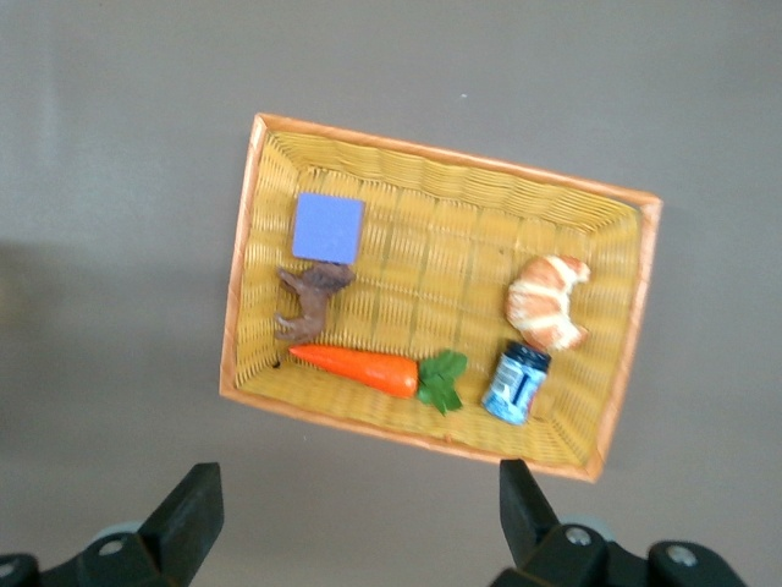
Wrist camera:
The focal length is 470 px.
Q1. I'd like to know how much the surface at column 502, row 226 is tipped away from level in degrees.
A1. 2°

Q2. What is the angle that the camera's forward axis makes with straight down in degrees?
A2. 5°

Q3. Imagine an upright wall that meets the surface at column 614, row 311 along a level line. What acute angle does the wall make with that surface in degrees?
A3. 25°

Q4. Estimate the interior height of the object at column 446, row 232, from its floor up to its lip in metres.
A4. 0.069 m

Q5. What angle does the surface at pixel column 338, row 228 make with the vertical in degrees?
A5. 84°

